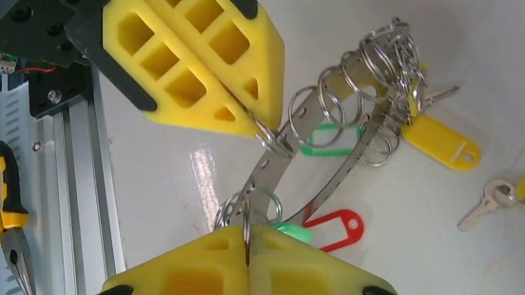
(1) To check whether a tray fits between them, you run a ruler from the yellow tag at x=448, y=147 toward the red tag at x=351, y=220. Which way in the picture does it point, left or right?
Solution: Left.
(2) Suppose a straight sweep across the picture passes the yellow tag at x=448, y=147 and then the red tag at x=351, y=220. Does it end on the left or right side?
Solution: Left.
